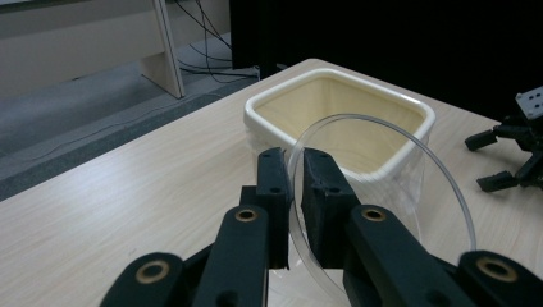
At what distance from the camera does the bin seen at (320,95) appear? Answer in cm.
Estimated at 37.7 cm.
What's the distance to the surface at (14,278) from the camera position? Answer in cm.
Roughly 30.5 cm from the viewpoint.
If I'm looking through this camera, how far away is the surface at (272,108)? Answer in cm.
Looks like 32.5 cm.
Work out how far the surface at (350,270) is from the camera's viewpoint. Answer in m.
Approximately 0.075 m.
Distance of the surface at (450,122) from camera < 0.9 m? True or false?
True
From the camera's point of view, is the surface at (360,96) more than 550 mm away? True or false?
False
